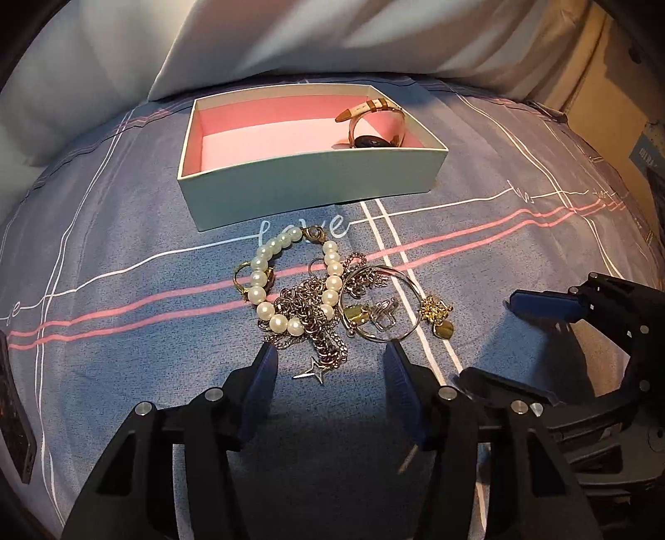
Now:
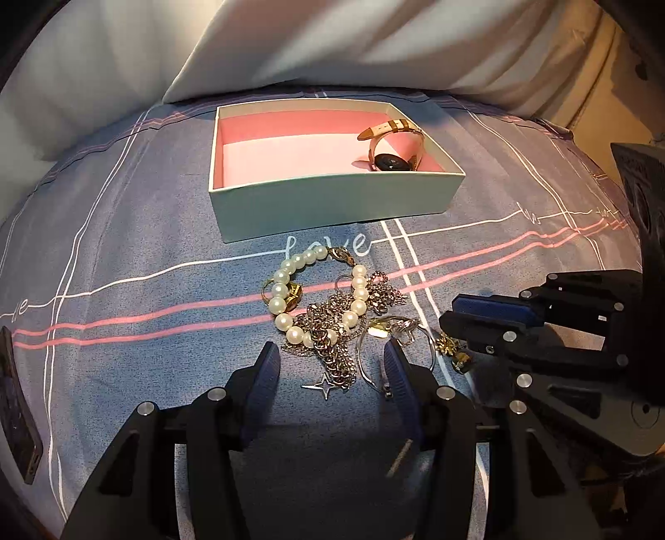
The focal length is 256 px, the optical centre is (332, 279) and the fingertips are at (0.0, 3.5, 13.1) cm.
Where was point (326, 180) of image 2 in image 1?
[300, 160]
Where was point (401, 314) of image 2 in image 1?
[381, 297]
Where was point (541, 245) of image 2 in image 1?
[534, 223]
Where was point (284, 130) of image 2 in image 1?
[263, 118]
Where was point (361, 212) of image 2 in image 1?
[339, 193]
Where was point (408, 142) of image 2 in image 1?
[389, 122]
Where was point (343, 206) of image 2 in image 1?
[319, 186]
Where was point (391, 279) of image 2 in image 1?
[370, 261]
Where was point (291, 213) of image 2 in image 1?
[265, 197]
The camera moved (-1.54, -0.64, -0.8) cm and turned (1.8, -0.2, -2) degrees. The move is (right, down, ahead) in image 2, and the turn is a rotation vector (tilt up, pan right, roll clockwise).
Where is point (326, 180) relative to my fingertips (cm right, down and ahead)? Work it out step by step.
Match in image 1: (300, 160)
Lens distortion: too large to triangulate
Depth by eye ≈ 15.3 cm
Right of the camera ≈ -0.3 cm
Down from the camera ≈ -6.3 cm
Offset = (right, down, depth) - fingertips = (-0.3, -6.3, 15.3) - (0.0, 3.5, 13.1) = (-0.3, -9.8, 2.2) cm
Between the fingers? no
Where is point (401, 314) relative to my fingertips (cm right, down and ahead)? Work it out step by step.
Match in image 1: (381, 297)
Lens distortion: too large to triangulate
Depth by eye ≈ 16.5 cm
Right of the camera ≈ 4.6 cm
Down from the camera ≈ 2.3 cm
Offset = (right, down, depth) - fingertips = (4.6, 2.3, 16.5) - (0.0, 3.5, 13.1) = (4.6, -1.2, 3.4) cm
Between the fingers? no
